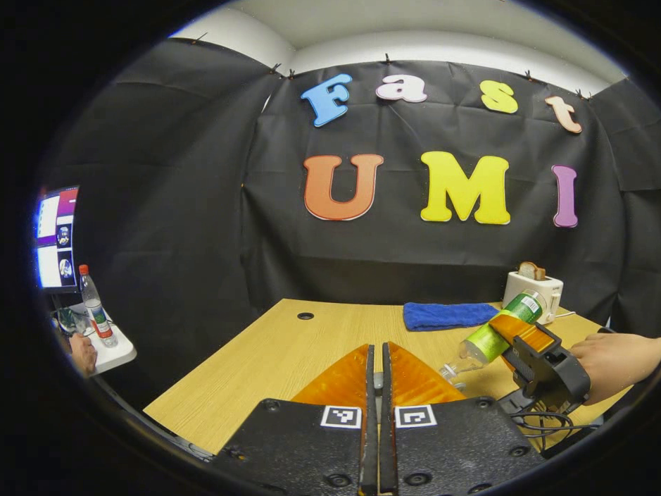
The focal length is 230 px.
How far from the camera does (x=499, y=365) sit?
1.007ft

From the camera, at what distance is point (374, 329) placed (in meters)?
0.566

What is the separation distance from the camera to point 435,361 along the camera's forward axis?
1.260 ft

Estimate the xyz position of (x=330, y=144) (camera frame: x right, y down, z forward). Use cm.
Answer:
(-1.8, -47.0, 82.4)

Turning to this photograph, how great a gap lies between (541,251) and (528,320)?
0.595 metres

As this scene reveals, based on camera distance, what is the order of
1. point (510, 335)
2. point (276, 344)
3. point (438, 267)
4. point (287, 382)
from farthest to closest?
1. point (438, 267)
2. point (276, 344)
3. point (287, 382)
4. point (510, 335)

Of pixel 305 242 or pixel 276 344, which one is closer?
pixel 276 344

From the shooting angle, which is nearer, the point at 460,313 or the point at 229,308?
the point at 460,313

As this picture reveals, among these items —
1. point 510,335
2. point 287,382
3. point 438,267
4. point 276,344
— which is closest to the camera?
point 510,335

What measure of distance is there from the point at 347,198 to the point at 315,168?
20.0 centimetres

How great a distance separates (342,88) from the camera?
0.810 m

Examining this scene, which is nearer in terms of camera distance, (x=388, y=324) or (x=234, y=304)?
(x=388, y=324)

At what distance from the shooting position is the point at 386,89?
74.4 centimetres

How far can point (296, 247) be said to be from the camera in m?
0.828

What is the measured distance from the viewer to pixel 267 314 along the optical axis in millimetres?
668

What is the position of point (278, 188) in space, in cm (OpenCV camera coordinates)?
(-21.2, -26.2, 84.5)

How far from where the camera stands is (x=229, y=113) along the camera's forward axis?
2.358 ft

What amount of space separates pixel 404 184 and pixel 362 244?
283 millimetres

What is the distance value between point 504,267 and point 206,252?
1.049 meters

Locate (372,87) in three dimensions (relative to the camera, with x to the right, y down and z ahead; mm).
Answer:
(137, -827, 764)

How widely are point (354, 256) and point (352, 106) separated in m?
0.726

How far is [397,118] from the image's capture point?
731mm

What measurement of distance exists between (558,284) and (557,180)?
0.491 meters
